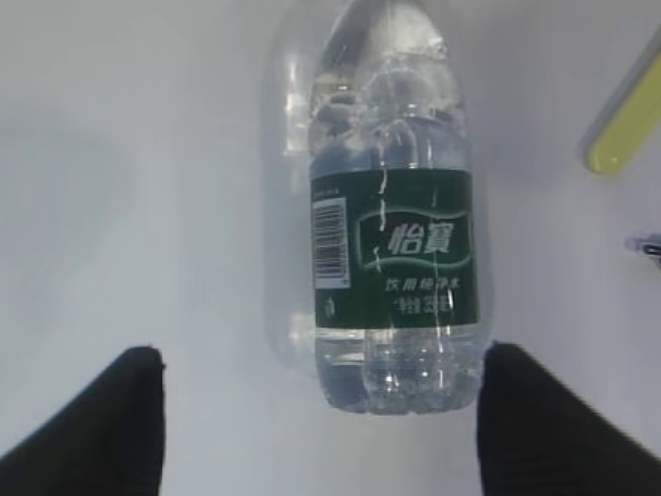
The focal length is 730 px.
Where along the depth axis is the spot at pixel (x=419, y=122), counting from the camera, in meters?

0.252

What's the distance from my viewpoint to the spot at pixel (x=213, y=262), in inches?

11.8

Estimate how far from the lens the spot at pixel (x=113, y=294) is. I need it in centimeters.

29.6

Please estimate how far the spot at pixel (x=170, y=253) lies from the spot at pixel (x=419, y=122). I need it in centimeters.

11.6

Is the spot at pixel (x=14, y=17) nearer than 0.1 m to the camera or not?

No

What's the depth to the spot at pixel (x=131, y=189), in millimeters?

297

